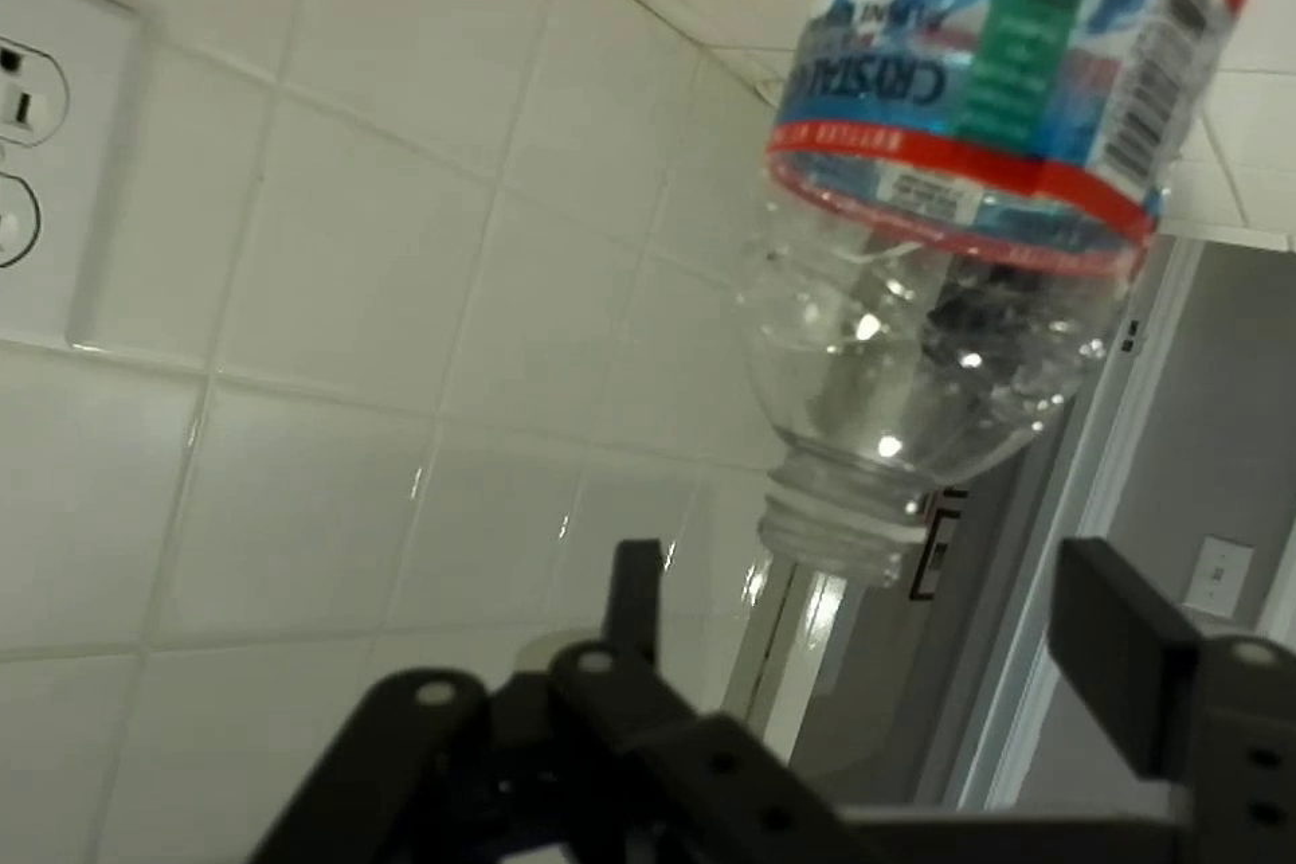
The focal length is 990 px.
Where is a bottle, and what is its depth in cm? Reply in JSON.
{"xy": [995, 90], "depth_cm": 13.0}
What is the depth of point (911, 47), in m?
0.132
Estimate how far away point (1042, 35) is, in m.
0.128
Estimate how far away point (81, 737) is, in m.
0.384
